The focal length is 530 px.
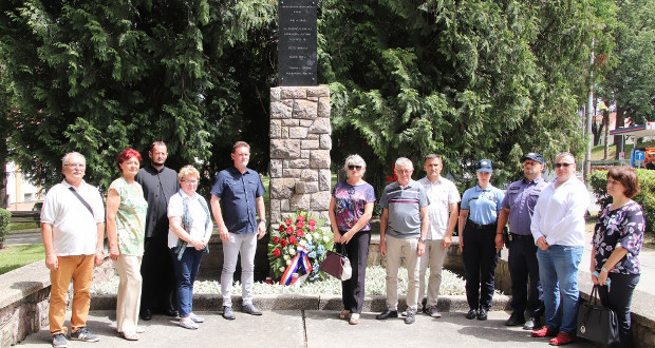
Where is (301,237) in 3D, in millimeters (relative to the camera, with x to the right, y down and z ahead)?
(-301, 743, 6219)

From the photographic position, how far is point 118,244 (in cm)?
444

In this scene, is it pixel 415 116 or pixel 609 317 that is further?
pixel 415 116

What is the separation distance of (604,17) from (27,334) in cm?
1354

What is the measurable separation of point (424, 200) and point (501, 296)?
1.44 metres

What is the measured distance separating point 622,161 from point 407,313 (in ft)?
84.5

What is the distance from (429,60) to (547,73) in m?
2.89

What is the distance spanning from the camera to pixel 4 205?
18.7 meters

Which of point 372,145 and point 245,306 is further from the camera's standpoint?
point 372,145

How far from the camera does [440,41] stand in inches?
381

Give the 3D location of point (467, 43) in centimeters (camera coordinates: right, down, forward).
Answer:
(239, -223, 913)

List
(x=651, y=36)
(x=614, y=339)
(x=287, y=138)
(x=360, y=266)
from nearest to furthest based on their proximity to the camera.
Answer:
1. (x=614, y=339)
2. (x=360, y=266)
3. (x=287, y=138)
4. (x=651, y=36)

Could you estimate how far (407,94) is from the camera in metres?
9.11

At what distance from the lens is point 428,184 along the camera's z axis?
17.2ft

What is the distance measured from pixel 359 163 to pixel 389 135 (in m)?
4.18

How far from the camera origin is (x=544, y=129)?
10.4 m

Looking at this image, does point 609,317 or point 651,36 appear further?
point 651,36

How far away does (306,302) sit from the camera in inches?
215

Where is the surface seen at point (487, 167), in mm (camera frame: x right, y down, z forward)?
(1525, -65, 5094)

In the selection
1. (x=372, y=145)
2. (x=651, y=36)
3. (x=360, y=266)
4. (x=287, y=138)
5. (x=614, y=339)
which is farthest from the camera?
(x=651, y=36)

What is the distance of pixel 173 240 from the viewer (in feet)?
15.5

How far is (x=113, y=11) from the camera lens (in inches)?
311

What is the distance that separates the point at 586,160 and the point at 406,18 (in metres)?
9.49
